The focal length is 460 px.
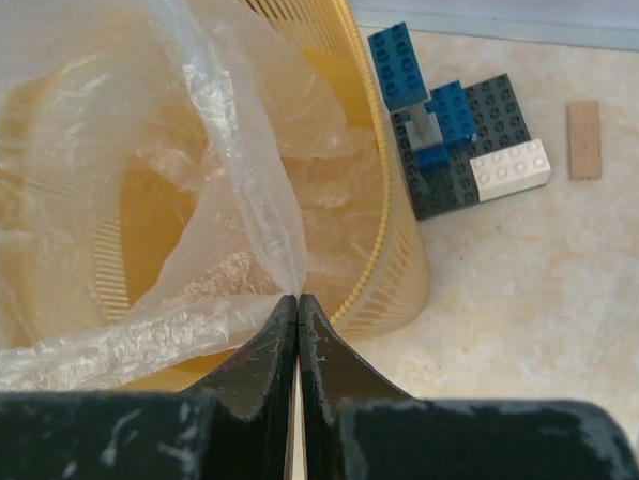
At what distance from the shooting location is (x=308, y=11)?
30.2 centimetres

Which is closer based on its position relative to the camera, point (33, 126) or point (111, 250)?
point (33, 126)

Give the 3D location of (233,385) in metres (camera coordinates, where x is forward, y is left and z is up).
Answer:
(0.078, 0.015, -0.025)

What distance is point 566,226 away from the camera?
1.456 feet

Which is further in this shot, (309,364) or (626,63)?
(626,63)

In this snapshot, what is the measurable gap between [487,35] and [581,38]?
94mm

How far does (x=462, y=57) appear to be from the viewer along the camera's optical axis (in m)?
0.517

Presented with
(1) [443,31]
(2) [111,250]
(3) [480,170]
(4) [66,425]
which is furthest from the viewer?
(1) [443,31]

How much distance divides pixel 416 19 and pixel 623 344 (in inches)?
16.13

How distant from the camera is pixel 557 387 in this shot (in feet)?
1.373

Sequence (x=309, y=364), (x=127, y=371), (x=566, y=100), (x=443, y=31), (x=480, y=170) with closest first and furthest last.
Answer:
(x=309, y=364) < (x=127, y=371) < (x=480, y=170) < (x=566, y=100) < (x=443, y=31)

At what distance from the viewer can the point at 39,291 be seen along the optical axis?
295 millimetres

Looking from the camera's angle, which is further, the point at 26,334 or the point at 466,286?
the point at 466,286

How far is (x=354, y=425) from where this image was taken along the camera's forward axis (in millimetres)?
34

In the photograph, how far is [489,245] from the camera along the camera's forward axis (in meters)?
0.465

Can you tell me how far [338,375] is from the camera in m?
0.084

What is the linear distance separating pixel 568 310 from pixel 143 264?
378 millimetres

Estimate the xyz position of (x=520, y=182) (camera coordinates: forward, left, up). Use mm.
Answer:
(436, -188, 54)

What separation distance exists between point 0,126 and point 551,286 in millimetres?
460

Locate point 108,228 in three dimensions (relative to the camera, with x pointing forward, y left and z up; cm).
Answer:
(34.5, 15.9, 0.8)

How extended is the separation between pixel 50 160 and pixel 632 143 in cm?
49.8

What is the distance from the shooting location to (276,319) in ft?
0.383

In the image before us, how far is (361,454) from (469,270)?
0.459 m
